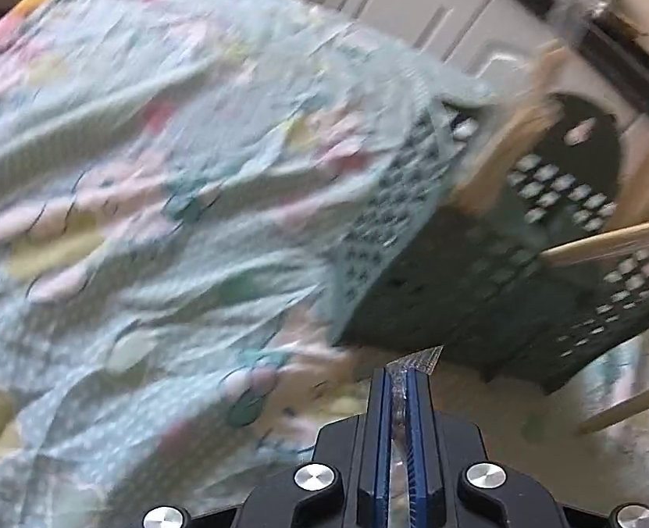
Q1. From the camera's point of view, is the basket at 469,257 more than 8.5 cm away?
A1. yes

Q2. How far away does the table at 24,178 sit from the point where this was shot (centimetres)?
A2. 23.1 cm

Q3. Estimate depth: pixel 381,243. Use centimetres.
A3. 23.5 cm

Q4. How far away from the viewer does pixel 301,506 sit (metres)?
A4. 0.068 m

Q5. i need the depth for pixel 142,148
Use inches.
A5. 11.3 in

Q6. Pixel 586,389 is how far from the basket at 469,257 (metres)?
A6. 0.205 m

